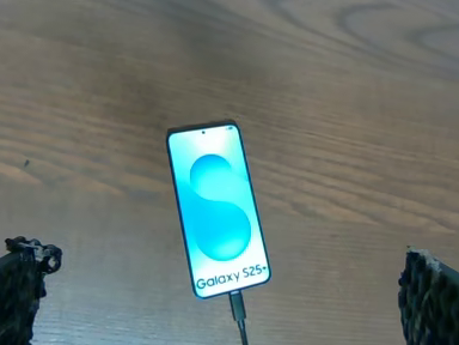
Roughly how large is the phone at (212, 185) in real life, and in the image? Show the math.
Actual span ≈ 16.0 cm
Opposite edges: (201, 125), (233, 290)
Apparent span = √((233 − 201)² + (290 − 125)²) = 168 px
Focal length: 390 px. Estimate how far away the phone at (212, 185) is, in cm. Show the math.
Depth = focal length × actual span ÷ apparent span = 390 × 16.0 ÷ 168 = 37.1 cm
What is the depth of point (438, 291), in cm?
8.6
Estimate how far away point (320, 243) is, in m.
0.40
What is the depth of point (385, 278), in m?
0.41
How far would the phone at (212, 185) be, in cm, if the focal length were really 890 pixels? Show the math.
Depth = focal length × actual span ÷ apparent span = 890 × 16.0 ÷ 168 = 84.8 cm
